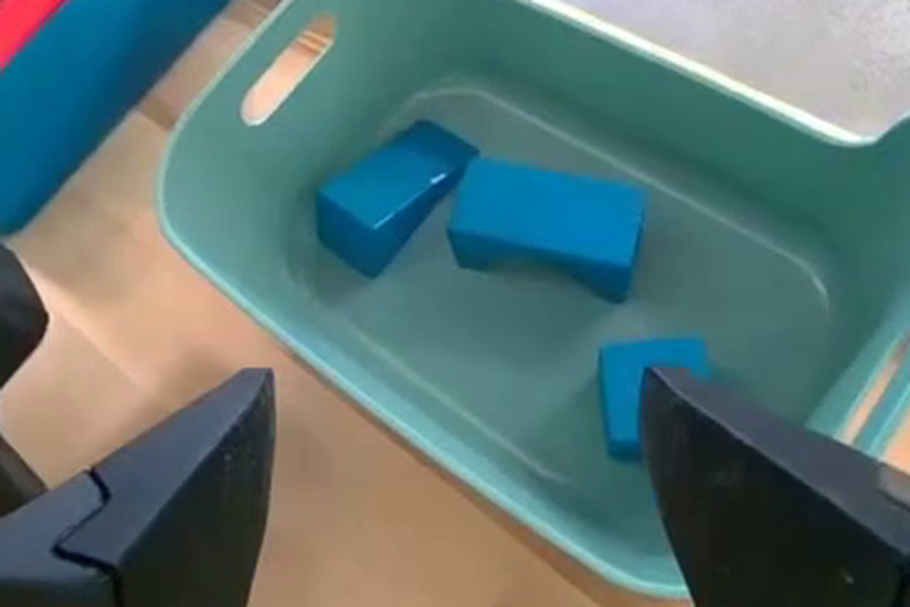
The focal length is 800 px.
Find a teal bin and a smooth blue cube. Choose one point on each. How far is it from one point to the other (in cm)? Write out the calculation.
Teal bin: at (822, 235), depth ≈ 25.6 cm
Smooth blue cube: at (553, 218), depth ≈ 26.0 cm
Gap in the image plane ≈ 8.6 cm
Depth gap = 26.0 - 25.6 = 0.4 cm
Straight-line distance = sqrt(gap in the image plane^2 + depth gap^2) = sqrt(8.6^2 + 0.4^2) = 8.6 cm
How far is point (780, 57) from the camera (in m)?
1.265
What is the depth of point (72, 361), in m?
0.318
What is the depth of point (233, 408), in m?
0.091
